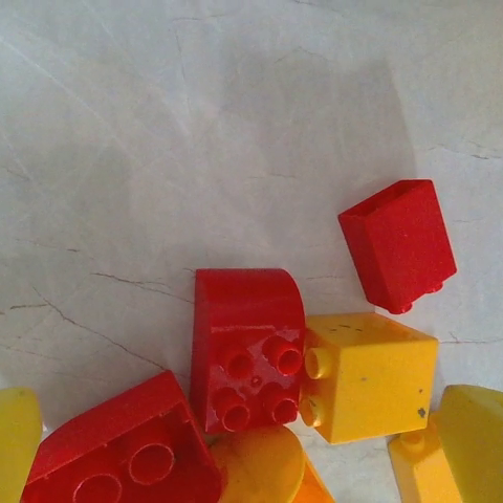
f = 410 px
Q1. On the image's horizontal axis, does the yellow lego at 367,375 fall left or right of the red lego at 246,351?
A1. Right.

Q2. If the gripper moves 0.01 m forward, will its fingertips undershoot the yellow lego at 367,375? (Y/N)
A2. Y.

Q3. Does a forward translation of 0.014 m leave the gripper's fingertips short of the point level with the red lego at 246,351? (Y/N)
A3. Y.

